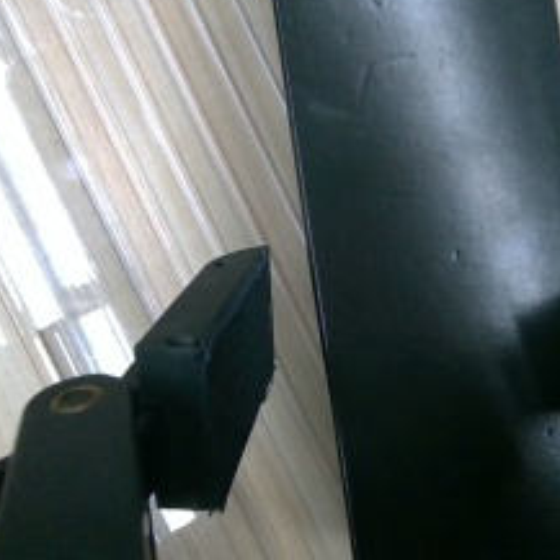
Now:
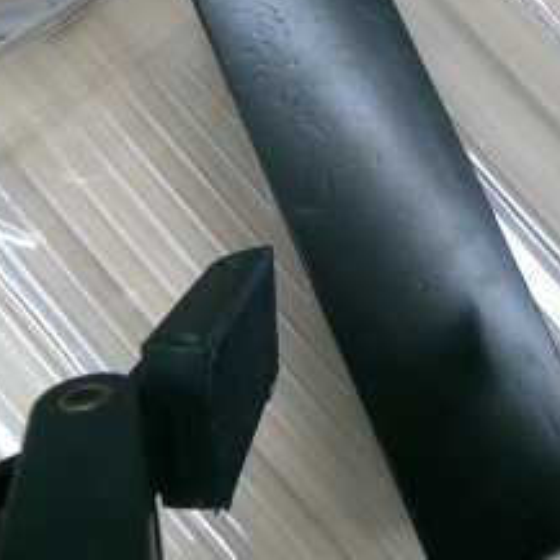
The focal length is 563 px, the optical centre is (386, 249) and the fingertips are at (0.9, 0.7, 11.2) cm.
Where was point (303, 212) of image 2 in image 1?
[318, 111]
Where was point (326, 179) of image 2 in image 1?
[364, 71]
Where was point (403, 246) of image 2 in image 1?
[448, 198]
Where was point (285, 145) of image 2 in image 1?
[317, 6]
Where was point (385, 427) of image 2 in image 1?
[355, 437]
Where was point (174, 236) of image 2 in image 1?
[152, 103]
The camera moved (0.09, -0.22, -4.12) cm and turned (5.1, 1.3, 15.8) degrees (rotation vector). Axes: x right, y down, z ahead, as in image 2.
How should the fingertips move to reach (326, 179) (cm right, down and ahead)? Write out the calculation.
Match in image 1: (364, 71)
Lens distortion: small
Without the rotation = (364, 71) rotated by (-5.1, -1.3, -15.8) degrees = (312, 138)
Parallax in y = 138 - 179 = -41 px
Pixels from centre = 138 - 249 = -111 px
Depth = (focal length × move down - pixels from centre × move ahead) / parallax = (563 × (-0.22) - (-111) × (-4.12)) / (-41) = (-123.86 - 457.32) / (-41) = -581.18 / (-41) = 14.2 cm
Right of the camera = (x - centre x) × depth / focal length = (326 - 386) × 14.2 / 563 = -1.5 cm
Down from the camera = (y - centre y) × depth / focal length = (179 - 249) × 14.2 / 563 = -1.8 cm
Offset = (right, down, depth) - fingertips = (-1.5, -1.8, 14.2) - (0.9, 0.7, 11.2) = (-2.4, -2.5, 3.0) cm
Would the fingertips close on that exact spot? no
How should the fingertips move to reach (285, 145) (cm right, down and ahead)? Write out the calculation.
Match in image 1: (317, 6)
Lens distortion: small
Without the rotation = (317, 6) rotated by (-5.1, -1.3, -15.8) degrees = (251, 90)
Parallax in y = 90 - 145 = -55 px
Pixels from centre = 90 - 249 = -159 px
Depth = (focal length × move down - pixels from centre × move ahead) / parallax = (563 × (-0.22) - (-159) × (-4.12)) / (-55) = (-123.86 - 655.08) / (-55) = -778.94 / (-55) = 14.2 cm
Right of the camera = (x - centre x) × depth / focal length = (285 - 386) × 14.2 / 563 = -2.5 cm
Down from the camera = (y - centre y) × depth / focal length = (145 - 249) × 14.2 / 563 = -2.6 cm
Offset = (right, down, depth) - fingertips = (-2.5, -2.6, 14.2) - (0.9, 0.7, 11.2) = (-3.4, -3.3, 3.0) cm
Would the fingertips close on that exact spot? no
